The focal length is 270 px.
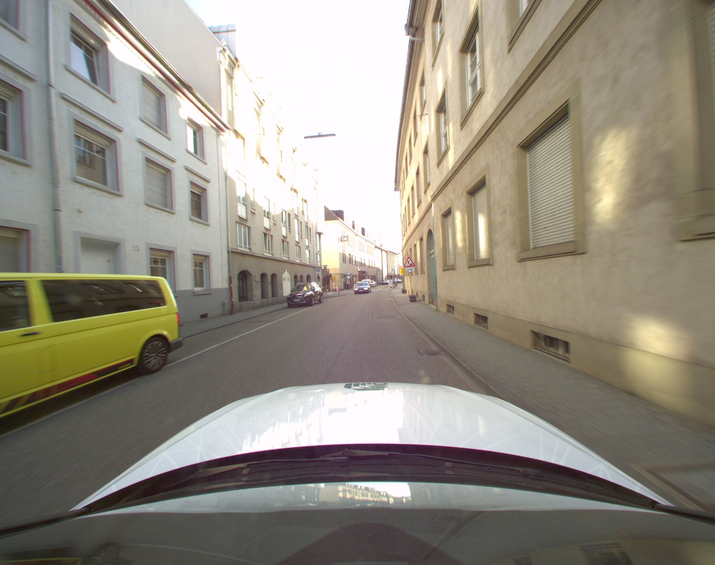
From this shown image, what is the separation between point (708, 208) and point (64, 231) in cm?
1146

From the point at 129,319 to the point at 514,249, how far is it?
737 cm

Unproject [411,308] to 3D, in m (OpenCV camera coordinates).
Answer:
(2.56, 1.42, 13.99)

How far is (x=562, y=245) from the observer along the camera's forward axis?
4.11 meters

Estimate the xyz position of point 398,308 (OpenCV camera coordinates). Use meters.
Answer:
(1.97, 1.50, 14.66)

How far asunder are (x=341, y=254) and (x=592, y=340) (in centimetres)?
4599

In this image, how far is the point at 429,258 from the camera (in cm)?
1501

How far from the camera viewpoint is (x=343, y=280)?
49.9 meters

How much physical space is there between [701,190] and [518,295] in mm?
3216

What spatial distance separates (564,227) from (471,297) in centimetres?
392

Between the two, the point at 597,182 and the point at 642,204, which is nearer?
the point at 642,204

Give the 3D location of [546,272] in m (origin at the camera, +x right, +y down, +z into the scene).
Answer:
(3.16, -0.15, 4.60)

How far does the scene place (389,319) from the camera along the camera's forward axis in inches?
419

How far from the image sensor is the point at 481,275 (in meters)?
7.24

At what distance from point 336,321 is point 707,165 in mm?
9244

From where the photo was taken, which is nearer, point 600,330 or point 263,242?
point 600,330

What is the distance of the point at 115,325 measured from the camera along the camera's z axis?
437 centimetres

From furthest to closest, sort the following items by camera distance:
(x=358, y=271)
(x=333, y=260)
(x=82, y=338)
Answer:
(x=358, y=271), (x=333, y=260), (x=82, y=338)

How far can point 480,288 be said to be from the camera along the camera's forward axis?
289 inches

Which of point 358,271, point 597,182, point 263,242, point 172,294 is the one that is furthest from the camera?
point 358,271

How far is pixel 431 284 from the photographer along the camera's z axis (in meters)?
15.0

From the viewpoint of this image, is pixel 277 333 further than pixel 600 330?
Yes

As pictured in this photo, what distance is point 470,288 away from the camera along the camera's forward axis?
8076 mm
